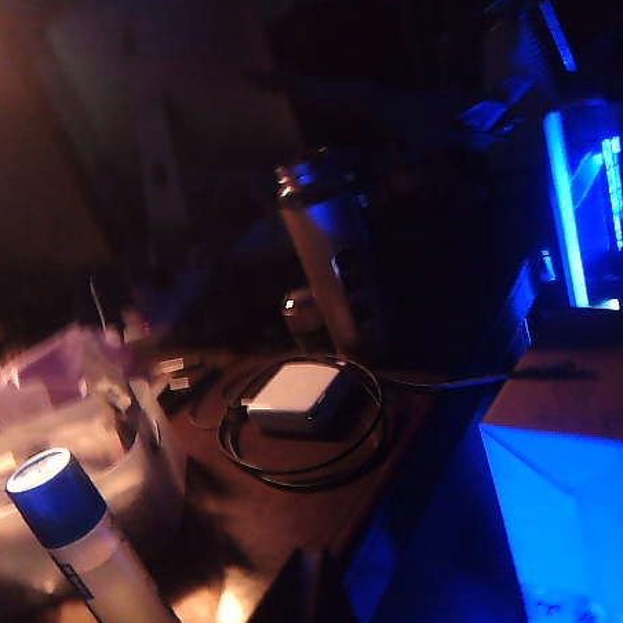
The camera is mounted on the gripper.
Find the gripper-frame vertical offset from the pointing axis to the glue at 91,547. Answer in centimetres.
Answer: 21.3 down
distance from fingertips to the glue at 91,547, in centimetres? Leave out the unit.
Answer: 30.9
